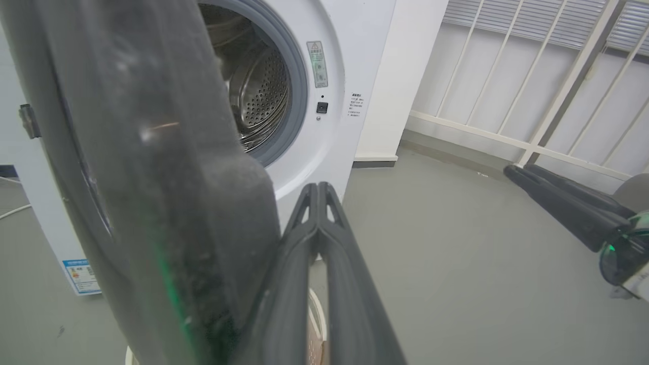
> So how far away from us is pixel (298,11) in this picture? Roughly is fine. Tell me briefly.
Relative to the camera, pixel (298,11) sits at a depth of 0.40 metres.
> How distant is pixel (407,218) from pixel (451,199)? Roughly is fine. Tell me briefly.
Pixel (451,199) and pixel (407,218) sit about 0.35 metres from each other.
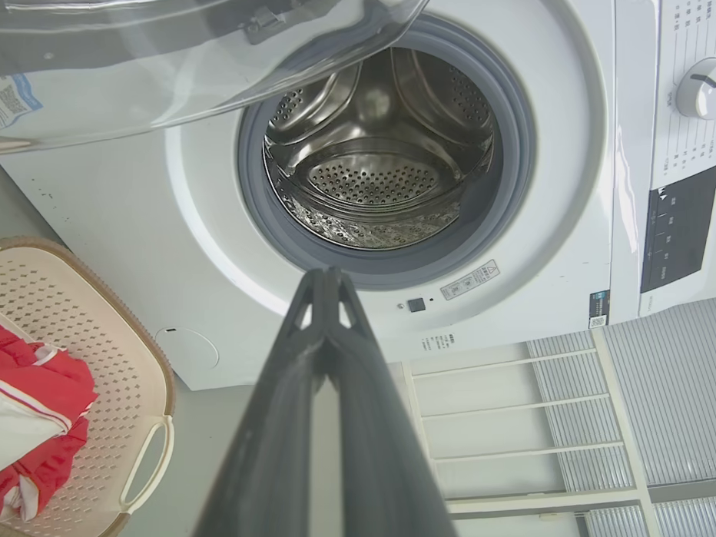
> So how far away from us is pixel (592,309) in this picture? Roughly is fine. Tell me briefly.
Relative to the camera, pixel (592,309) sits at a depth of 0.52 metres.
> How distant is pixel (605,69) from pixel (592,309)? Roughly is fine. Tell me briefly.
Pixel (592,309) and pixel (605,69) sit about 0.30 metres from each other.
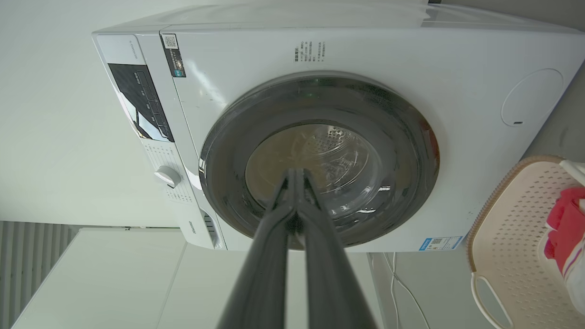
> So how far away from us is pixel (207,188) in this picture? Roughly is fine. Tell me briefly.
Relative to the camera, pixel (207,188) sits at a depth of 0.51 metres.
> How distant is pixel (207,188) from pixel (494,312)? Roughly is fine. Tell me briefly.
Pixel (494,312) and pixel (207,188) sit about 0.61 metres from each other.
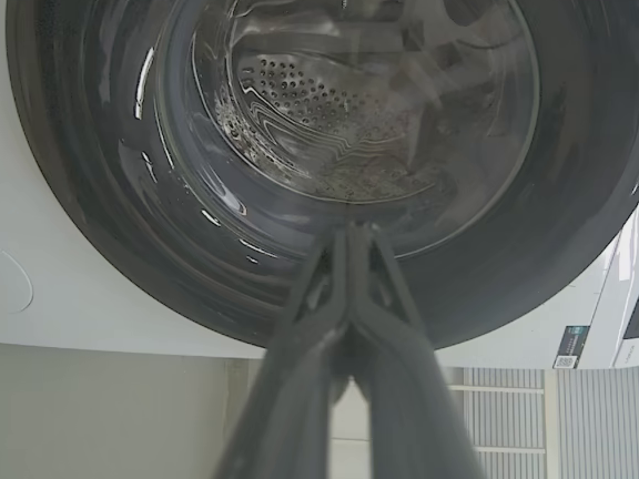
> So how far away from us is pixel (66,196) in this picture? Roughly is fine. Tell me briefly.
Relative to the camera, pixel (66,196) sits at a depth of 0.47 metres.
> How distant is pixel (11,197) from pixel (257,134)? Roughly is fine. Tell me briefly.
Pixel (257,134) and pixel (11,197) sit about 0.24 metres from each other.
